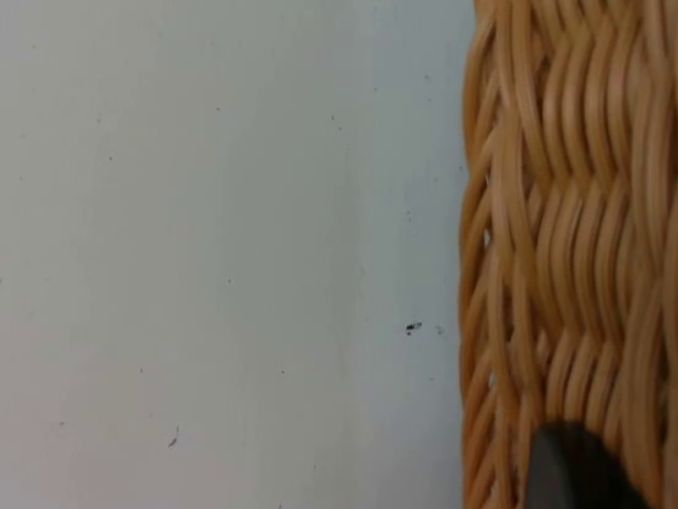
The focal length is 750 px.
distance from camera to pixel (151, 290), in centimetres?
21.3

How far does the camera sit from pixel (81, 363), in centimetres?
20.3

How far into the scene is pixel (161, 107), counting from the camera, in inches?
8.4

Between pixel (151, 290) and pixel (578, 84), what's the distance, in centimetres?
13.9

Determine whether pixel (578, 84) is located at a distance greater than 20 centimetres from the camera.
no

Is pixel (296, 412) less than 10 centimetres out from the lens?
no

